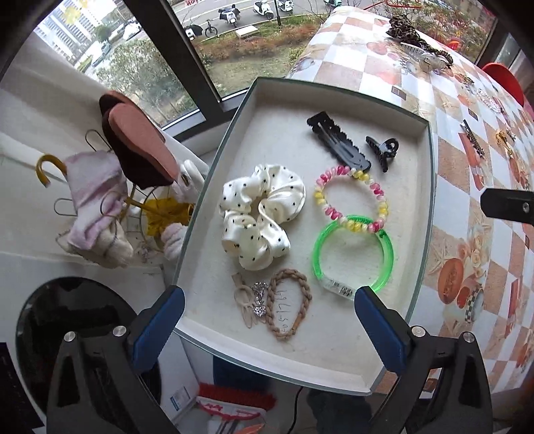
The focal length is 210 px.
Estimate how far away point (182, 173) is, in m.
0.608
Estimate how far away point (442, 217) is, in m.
0.175
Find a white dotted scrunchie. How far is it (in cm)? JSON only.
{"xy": [253, 240], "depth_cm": 15.0}
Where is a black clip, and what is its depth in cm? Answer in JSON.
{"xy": [330, 134], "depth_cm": 19.8}
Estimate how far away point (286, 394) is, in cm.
59.6
